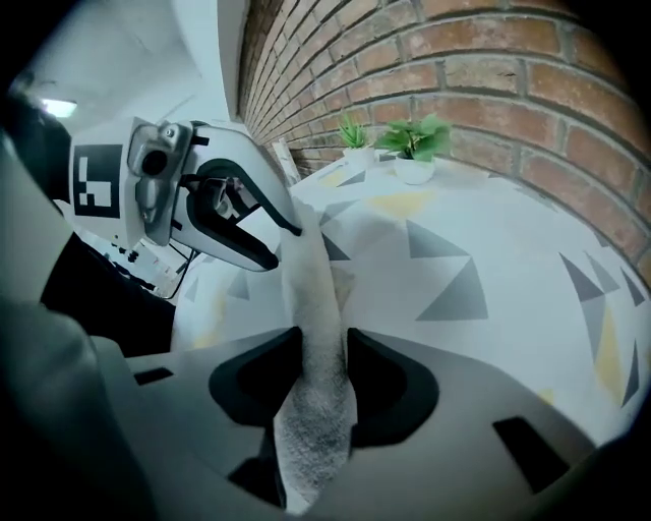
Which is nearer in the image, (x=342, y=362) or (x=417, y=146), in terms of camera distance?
(x=342, y=362)

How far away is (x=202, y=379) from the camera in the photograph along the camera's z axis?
0.413ft

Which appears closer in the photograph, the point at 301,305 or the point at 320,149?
the point at 301,305

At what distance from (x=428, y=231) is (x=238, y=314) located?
0.24 meters

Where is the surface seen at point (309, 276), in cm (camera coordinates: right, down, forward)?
(-1.3, 1.4, 12.0)

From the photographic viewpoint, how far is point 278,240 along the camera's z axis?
0.787 feet

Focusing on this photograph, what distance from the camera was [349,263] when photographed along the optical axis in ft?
0.53

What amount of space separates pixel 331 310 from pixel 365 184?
23.2cm

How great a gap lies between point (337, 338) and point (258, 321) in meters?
0.10

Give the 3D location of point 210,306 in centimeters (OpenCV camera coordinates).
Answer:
(-18.1, 7.6, 19.9)

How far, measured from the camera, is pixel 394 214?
18.2 cm

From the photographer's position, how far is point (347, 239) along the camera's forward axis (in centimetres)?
18.3

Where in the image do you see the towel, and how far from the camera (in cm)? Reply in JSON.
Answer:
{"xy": [317, 304], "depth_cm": 11.0}

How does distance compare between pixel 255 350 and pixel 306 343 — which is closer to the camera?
pixel 255 350

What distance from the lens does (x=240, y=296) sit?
18.9cm

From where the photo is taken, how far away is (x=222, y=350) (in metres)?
0.14

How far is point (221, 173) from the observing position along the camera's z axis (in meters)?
0.10

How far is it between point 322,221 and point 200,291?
259mm
